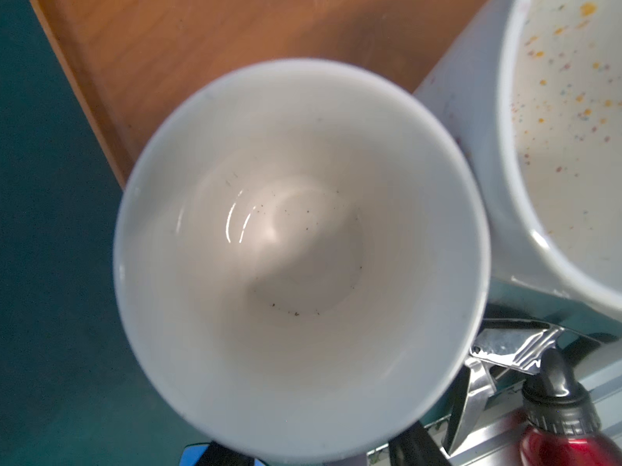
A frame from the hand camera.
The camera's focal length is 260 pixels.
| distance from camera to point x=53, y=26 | 0.134 m |
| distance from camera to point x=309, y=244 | 0.127 m |
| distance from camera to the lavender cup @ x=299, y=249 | 0.127 m |
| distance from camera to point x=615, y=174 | 0.097 m |
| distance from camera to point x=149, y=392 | 0.145 m |
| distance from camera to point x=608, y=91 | 0.095 m |
